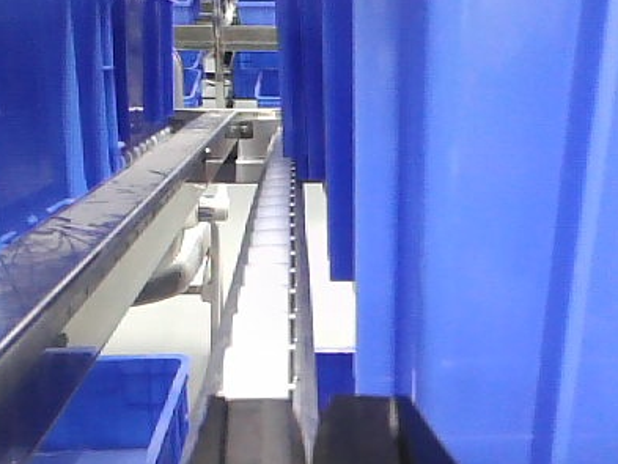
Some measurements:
Is it the case that pixel column 570, row 104 lies farther from the camera than pixel column 511, row 450? Yes or no? Answer: No.
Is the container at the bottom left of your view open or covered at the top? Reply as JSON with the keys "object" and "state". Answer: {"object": "container at the bottom left", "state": "open"}
What is the depth value of the steel rail at column 11, row 329 (centimeters)? Answer: 23.6
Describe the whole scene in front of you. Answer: I'm looking down a narrow gap between blue plastic containers, with a metal rail on the left and a long pale strip running away from me in the middle. More blue bins sit on a rack in the background, and dark gripper-like parts show at the bottom edge of the view.
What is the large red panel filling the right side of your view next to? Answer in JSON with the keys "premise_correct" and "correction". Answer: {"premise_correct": false, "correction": "The large panel on the right is blue, not red. It is next to a long pale strip that runs away from the camera."}
